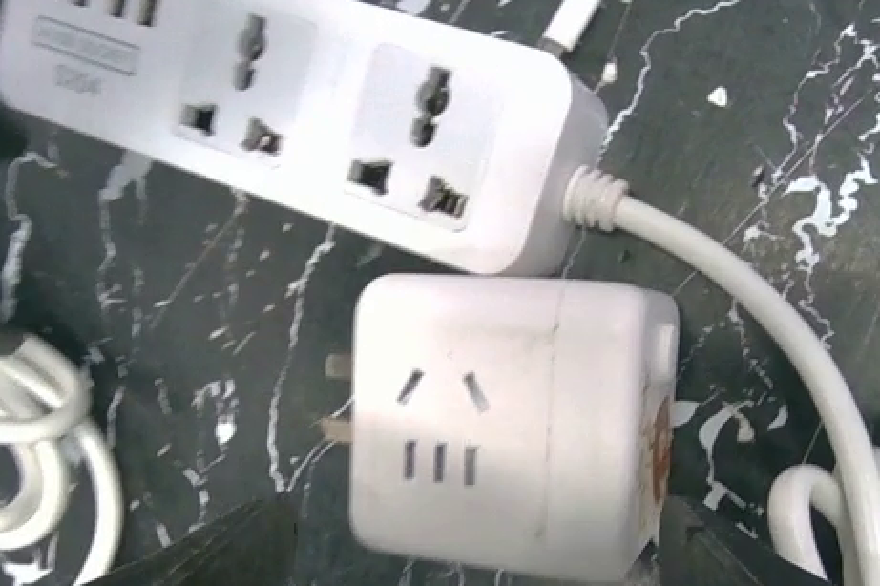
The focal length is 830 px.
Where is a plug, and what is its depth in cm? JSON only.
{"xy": [514, 369], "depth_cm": 15.7}
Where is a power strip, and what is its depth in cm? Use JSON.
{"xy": [373, 117], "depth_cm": 18.6}
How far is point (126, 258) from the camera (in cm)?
24.9
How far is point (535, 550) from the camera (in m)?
0.159
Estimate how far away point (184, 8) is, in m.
0.199
